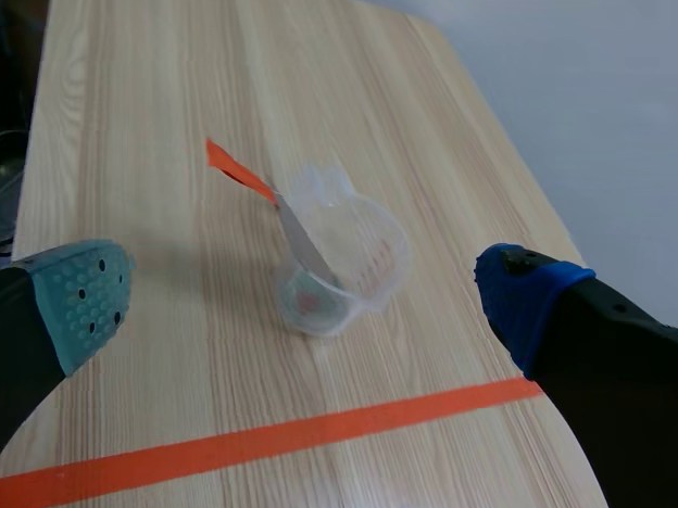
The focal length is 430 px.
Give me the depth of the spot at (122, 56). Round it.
~45 cm

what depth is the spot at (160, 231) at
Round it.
~35 cm

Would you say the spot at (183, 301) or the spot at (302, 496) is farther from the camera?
The spot at (183, 301)

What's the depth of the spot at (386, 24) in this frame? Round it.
~72 cm

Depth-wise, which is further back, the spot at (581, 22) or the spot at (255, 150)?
The spot at (581, 22)

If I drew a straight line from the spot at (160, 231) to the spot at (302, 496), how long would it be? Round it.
~23 cm

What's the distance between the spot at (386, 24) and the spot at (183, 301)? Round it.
~62 cm

